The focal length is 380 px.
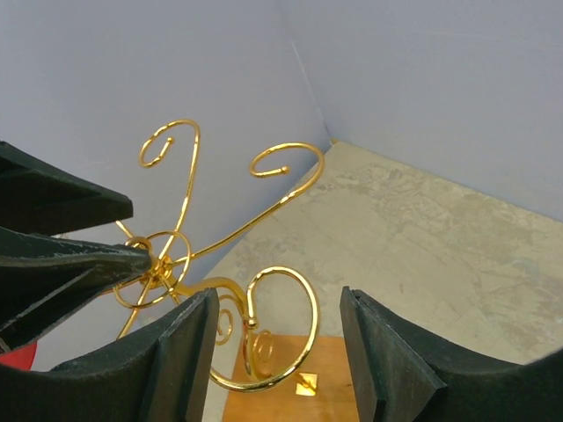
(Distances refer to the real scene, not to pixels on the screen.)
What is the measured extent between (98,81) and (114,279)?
351 mm

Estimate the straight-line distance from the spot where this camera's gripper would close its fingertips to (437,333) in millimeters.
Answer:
375

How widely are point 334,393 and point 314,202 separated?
0.32 meters

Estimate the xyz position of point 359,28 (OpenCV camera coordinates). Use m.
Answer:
(0.101, -0.237, 0.496)

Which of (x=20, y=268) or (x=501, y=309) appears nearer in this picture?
(x=20, y=268)

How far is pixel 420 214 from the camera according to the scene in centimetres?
56.0

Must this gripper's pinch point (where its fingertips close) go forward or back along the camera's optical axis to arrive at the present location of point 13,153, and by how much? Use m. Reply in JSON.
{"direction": "forward", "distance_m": 0.041}

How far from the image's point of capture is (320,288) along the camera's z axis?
551 mm

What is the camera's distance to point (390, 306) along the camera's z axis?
0.49 m

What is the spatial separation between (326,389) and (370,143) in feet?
1.34

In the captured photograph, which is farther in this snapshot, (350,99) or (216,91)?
(350,99)

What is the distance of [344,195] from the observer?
2.104 ft

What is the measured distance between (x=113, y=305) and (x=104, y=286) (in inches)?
17.16

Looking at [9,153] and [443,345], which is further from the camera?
[9,153]

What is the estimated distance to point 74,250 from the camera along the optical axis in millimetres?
180

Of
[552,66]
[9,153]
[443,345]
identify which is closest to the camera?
[443,345]

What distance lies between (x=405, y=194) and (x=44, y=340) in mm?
577

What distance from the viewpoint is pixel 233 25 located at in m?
0.55

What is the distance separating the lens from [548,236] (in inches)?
18.44

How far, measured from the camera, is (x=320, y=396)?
440 millimetres

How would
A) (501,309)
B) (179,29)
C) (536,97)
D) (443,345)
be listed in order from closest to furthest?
(443,345) < (536,97) < (501,309) < (179,29)

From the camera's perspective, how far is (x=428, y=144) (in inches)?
21.98

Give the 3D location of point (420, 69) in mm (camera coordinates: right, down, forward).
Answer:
(172, -175, 472)

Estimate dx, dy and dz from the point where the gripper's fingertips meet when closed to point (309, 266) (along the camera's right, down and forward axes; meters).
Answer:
(0.043, 0.057, 0.434)

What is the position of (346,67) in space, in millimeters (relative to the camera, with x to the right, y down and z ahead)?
(97, -215, 571)

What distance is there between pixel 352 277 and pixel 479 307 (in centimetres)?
16.6

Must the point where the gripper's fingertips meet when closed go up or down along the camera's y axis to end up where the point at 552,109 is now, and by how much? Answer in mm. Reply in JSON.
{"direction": "up", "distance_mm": 131}
